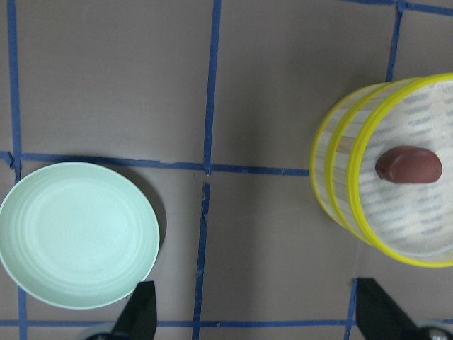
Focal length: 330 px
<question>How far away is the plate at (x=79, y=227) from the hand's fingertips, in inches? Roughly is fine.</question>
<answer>~14in</answer>
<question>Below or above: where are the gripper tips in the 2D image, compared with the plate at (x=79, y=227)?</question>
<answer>below</answer>
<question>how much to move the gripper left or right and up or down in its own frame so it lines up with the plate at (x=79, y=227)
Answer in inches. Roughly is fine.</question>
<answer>8in to the left, 2in down</answer>
